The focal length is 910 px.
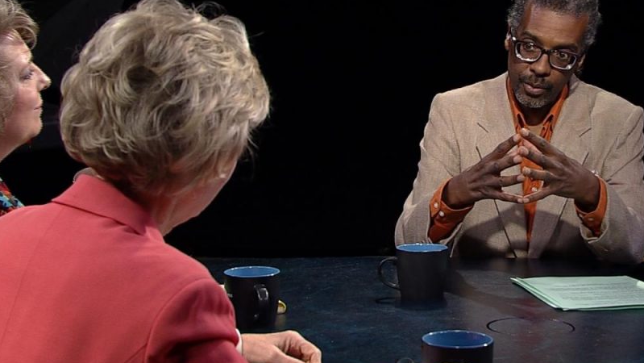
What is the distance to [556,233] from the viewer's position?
103 inches

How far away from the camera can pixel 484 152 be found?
8.83 ft

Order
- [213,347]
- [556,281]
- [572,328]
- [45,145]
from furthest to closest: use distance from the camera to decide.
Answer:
[45,145] → [556,281] → [572,328] → [213,347]

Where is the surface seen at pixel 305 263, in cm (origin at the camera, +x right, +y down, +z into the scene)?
(-4, 21, 233)

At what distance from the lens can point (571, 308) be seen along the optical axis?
5.93 ft

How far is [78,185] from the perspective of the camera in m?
1.14

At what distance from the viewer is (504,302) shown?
190 cm

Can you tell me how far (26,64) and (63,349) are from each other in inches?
35.9

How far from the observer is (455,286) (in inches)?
80.5

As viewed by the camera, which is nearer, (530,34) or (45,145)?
(530,34)

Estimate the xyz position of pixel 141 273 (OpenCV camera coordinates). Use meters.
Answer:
(-0.20, 0.10, 1.02)

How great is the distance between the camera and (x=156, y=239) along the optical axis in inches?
43.7

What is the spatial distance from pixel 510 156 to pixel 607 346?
2.66 feet

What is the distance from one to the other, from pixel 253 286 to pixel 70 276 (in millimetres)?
737

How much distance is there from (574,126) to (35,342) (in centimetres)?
198

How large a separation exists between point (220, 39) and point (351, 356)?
657mm

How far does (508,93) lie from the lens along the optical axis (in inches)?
109

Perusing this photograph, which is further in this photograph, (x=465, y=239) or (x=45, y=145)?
(x=45, y=145)

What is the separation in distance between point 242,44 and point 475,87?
5.75 feet

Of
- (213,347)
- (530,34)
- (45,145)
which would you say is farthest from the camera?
(45,145)

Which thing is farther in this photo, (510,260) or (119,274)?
(510,260)

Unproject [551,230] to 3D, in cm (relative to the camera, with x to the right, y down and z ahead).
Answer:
(65, 14, 258)

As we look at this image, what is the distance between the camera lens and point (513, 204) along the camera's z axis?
2641 mm
